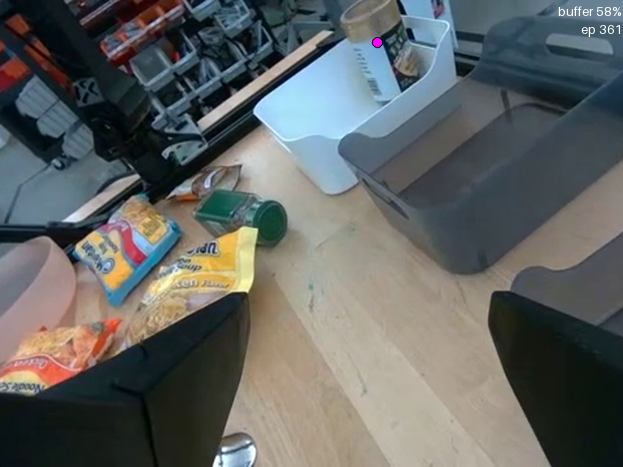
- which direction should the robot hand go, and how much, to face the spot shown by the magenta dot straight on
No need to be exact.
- Right 0.04 metres and up 0.09 metres
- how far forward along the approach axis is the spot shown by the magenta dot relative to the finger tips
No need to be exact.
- 0.38 metres
